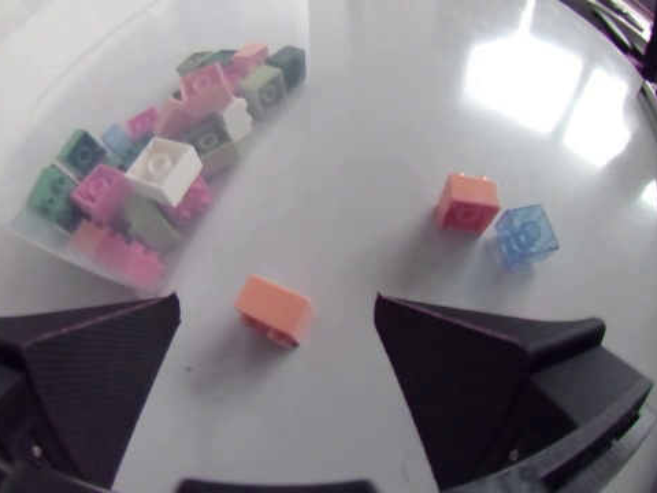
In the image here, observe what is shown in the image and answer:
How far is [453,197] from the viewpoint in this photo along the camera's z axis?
0.159 m

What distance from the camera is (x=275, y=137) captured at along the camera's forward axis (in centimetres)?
22.5

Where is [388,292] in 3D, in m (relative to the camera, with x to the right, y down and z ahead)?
(0.034, 0.026, 0.171)

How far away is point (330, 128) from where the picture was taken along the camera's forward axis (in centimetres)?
22.7

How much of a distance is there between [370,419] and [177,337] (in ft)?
0.386

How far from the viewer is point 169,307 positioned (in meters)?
0.092

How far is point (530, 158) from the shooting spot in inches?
8.23

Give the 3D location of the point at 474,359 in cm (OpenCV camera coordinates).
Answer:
(3.2, 2.4, 5.9)

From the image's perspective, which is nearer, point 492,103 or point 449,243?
point 449,243

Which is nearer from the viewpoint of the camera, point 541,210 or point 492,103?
point 541,210

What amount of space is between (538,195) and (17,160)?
0.610m

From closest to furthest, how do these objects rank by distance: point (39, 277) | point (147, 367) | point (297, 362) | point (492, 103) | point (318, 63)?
point (147, 367), point (297, 362), point (39, 277), point (492, 103), point (318, 63)

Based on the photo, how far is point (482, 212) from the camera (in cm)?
16.4

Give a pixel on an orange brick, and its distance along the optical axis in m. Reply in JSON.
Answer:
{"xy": [274, 308], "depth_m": 0.137}

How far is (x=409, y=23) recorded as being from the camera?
0.307 meters

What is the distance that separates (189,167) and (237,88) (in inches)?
3.53

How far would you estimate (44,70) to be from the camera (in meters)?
0.259

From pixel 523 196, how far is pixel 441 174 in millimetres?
68
